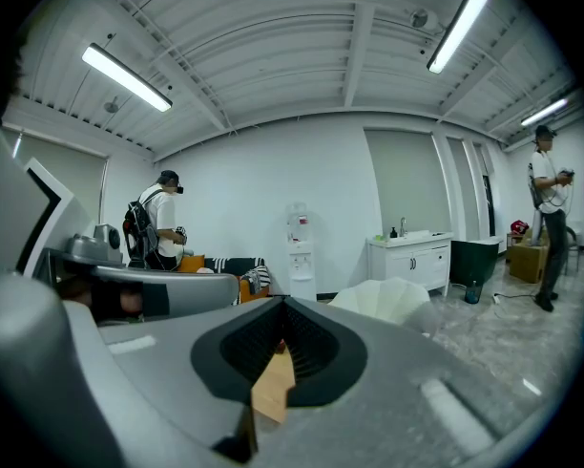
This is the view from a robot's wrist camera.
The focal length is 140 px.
1. Please tell me whether the point at x=392, y=230 or the point at x=188, y=215 is farther from the camera. Answer in a sentence.
Out of the point at x=392, y=230 and the point at x=188, y=215, the one further from the camera is the point at x=188, y=215.
2. How far would I have to move to get from the point at x=173, y=147 to the point at x=247, y=108 in a straight line (m)? Answer in a sentence.
The direct distance between the point at x=173, y=147 and the point at x=247, y=108 works out to 1.7 meters.
3. How far from the camera would you say the point at x=358, y=248 is (m)? Answer in a sentence.
Seen from the camera, the point at x=358, y=248 lies at a depth of 1.8 meters.
4. What distance separates the point at x=272, y=276 from the camera (m)? Answer in a sentence.
From the lens, the point at x=272, y=276 is about 1.9 meters away.
5. Depth reading at the point at x=173, y=147 (m)? Answer in a sentence.
The photo places the point at x=173, y=147 at a depth of 2.0 meters.
6. How much distance separates the camera from the point at x=247, y=108 (m)? Answer in a sentence.
The distance between the lens and the point at x=247, y=108 is 1.6 meters.
7. Distance of the point at x=239, y=160 from the lens (m)? Answer in a sentence.
In camera coordinates, the point at x=239, y=160 has a depth of 1.9 meters.
8. I want to know how far the point at x=272, y=276 is from the point at x=239, y=160. (in m) Answer in a sentence.
The actual distance between the point at x=272, y=276 and the point at x=239, y=160 is close to 1.8 meters.
